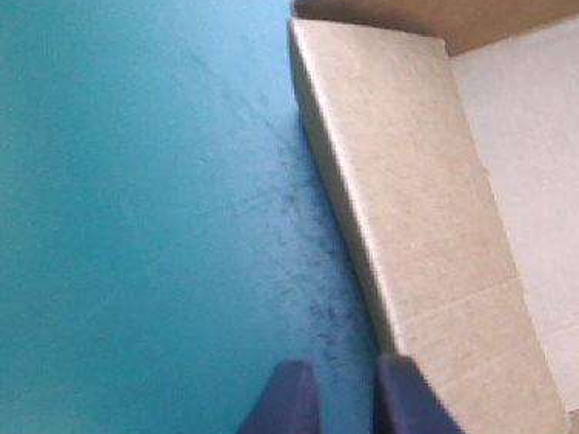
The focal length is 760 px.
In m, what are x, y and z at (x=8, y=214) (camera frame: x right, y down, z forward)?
(-0.132, -0.001, 0.372)

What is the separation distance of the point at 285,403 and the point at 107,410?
0.913ft

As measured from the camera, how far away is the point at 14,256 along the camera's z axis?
0.368 meters

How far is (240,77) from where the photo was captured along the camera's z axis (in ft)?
1.227

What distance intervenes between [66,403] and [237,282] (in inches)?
3.76

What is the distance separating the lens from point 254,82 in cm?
37.3

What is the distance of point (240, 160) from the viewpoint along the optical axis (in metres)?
0.368

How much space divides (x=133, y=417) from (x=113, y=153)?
12.5 centimetres

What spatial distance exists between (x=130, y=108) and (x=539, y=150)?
7.69 inches

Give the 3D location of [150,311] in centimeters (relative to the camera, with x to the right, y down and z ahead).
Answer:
(-6.5, 4.4, 36.0)

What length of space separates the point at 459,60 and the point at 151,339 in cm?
19.3

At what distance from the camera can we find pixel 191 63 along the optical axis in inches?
14.85

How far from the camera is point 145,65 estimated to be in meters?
0.379

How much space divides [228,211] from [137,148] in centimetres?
5.4

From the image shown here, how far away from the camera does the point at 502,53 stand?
1.143 ft

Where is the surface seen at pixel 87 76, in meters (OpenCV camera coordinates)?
(-0.098, -0.069, 0.379)

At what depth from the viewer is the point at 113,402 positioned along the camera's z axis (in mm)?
357

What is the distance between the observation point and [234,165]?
14.49 inches

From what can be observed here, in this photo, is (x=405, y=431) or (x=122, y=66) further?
(x=122, y=66)

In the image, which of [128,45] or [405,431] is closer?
[405,431]

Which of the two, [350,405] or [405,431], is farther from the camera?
[350,405]
